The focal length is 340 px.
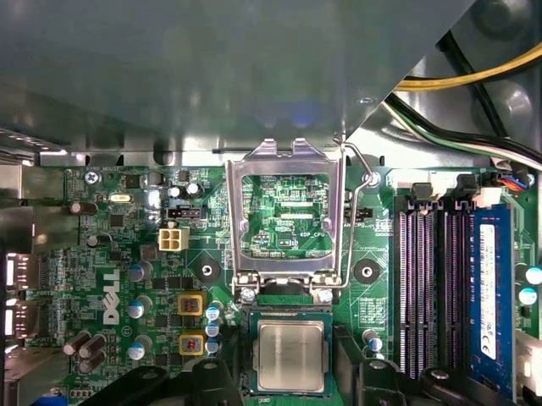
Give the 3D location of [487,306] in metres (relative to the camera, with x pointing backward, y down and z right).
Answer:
(-0.135, 0.041, 0.088)

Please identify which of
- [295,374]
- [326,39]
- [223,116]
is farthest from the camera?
[295,374]

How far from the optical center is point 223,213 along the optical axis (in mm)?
159

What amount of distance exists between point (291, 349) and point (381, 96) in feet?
0.371

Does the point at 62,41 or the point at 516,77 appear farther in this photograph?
the point at 516,77

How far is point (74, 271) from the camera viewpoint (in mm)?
160

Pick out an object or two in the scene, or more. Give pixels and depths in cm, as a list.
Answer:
- green motherboard (119,255): 15.9 cm
- blue stick (491,296): 13.3 cm

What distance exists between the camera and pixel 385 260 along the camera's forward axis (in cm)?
15.7

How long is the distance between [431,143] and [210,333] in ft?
0.456

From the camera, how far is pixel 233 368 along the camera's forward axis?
11.9 cm

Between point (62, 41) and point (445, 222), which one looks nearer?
point (62, 41)

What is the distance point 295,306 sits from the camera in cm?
15.3

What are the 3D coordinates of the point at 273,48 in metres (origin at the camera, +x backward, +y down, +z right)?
(-0.063, -0.030, 0.000)

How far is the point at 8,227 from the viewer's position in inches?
5.14

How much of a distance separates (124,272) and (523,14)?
0.237 meters

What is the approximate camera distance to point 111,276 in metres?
0.160

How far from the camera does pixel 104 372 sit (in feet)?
0.521

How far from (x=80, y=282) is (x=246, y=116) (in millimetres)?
119
